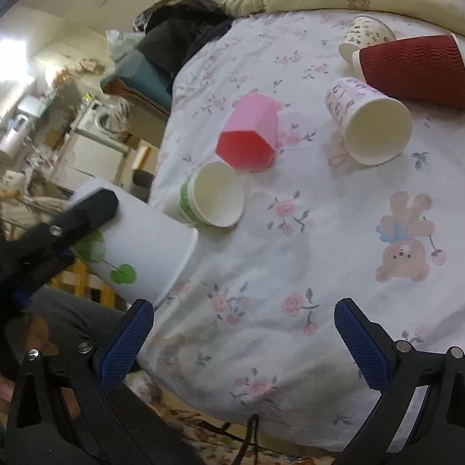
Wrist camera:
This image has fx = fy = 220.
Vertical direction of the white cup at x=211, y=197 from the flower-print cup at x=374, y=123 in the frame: down
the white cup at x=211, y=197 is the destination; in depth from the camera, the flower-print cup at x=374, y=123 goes farther
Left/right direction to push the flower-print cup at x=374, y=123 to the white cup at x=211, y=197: left.
